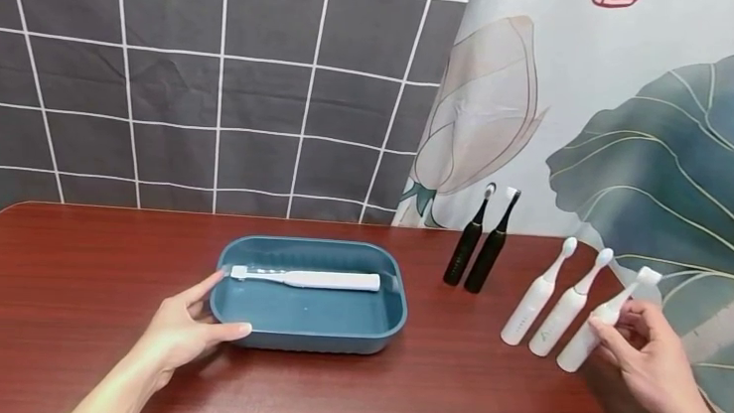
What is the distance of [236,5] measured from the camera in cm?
54.1

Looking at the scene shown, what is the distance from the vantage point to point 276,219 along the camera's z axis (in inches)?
31.33

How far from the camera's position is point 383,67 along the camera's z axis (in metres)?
0.616

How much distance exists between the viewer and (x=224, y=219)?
773 millimetres

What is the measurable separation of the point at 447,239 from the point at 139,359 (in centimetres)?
52.8

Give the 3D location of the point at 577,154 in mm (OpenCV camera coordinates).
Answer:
(324, -93, 765)

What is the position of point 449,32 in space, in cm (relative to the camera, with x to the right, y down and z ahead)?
(10.7, -25.0, 59.1)

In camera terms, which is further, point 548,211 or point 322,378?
point 548,211

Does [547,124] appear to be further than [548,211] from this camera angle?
No

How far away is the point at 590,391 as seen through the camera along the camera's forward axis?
2.105 feet

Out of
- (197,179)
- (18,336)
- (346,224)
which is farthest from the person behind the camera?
(346,224)

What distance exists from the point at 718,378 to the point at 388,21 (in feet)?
2.105

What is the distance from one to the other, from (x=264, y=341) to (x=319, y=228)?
0.266m

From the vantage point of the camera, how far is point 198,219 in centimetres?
76.2

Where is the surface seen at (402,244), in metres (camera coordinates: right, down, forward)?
(0.056, 0.068, 0.799)

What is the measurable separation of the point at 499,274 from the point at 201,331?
0.467 meters

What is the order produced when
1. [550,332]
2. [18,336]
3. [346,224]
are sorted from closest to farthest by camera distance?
[18,336]
[550,332]
[346,224]

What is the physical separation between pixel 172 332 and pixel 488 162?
1.712ft

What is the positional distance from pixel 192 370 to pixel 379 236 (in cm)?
37.1

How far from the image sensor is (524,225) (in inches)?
33.01

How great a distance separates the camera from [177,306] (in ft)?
1.706

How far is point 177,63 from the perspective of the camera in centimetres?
57.6

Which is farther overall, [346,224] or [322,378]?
[346,224]
